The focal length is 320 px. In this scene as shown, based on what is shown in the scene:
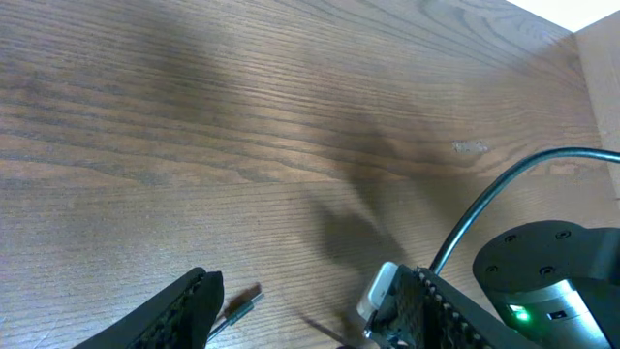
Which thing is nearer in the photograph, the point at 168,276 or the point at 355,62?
the point at 168,276

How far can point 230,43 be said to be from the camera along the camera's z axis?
0.305 m

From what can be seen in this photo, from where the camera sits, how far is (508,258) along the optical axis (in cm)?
15.6

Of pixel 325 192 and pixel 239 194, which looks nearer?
pixel 239 194

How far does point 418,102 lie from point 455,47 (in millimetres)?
152

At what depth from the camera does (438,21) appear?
1.608 feet

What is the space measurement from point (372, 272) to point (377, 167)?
119 millimetres

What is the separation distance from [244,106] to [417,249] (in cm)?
25.7

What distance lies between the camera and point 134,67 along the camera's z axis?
257 millimetres

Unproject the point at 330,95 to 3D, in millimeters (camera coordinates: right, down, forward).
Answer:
(21, -90, 355)

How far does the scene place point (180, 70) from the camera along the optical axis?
27.6 centimetres

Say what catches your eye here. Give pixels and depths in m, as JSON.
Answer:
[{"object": "table", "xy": [194, 115], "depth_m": 0.274}]

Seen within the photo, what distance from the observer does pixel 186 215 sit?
25.6 cm

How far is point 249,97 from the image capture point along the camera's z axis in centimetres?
30.4

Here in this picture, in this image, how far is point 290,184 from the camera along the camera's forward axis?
30.9 centimetres

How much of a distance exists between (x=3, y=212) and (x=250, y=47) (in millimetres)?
235

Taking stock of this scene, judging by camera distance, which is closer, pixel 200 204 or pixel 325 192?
pixel 200 204

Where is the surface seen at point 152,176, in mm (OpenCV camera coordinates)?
(-127, 1, 249)
